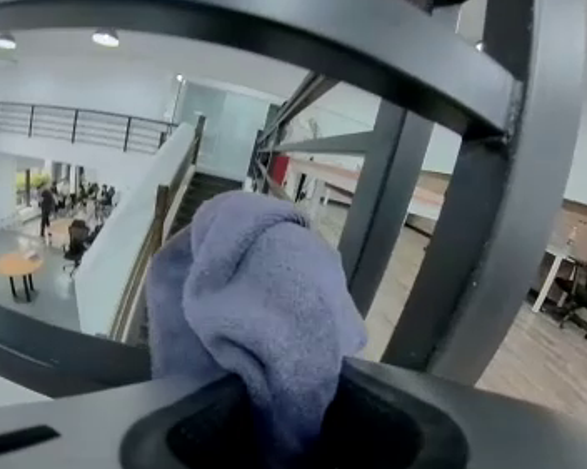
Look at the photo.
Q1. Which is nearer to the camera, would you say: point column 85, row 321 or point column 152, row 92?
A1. Point column 85, row 321 is closest.

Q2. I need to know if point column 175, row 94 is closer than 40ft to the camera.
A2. yes

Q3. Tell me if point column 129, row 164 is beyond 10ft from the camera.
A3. yes

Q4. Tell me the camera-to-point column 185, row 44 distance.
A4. 15.6ft from the camera.

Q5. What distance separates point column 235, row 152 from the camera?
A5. Estimated at 24.6ft.

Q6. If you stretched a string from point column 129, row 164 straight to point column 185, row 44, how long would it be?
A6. I get 10.4ft.

